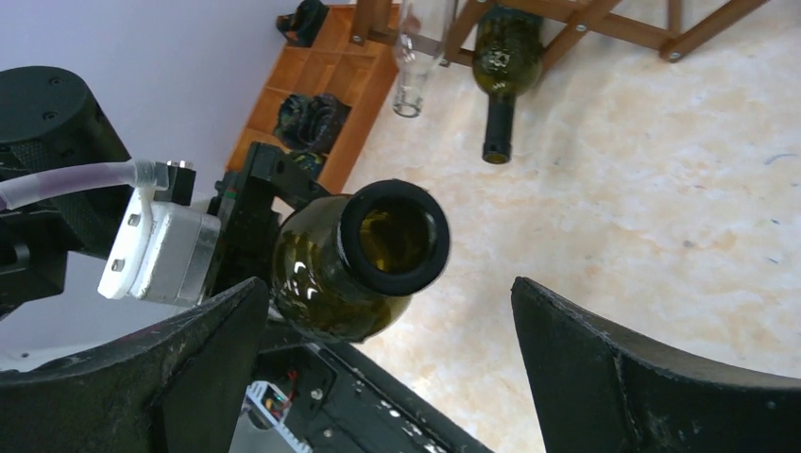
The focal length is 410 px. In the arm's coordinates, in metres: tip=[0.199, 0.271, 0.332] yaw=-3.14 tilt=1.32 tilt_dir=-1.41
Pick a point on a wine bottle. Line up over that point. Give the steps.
Wine bottle: pixel (340, 301)
Where the gripper would land: (569, 360)
Error right in the picture ≈ -0.033 m
Error up in the picture ≈ 0.000 m
Picture right, in the arm's axes = (cos(yaw), sin(yaw)) = (cos(-3.14), sin(-3.14)) = (-1.000, -0.002)
Picture up, in the arm's axes = (-sin(yaw), cos(yaw)) = (0.002, -1.000)
Move = error right × picture right + error up × picture up = -0.033 × (-1.000, -0.002) + 0.000 × (0.002, -1.000) = (0.033, 0.000) m
Goal = tip + move = (0.199, 0.271) + (0.033, 0.000) = (0.232, 0.271) m
Length of the move = √(0.033² + 0.000²) = 0.033 m
Lined up to begin with (within 0.02 m)? 0.033 ≥ 0.02, so no
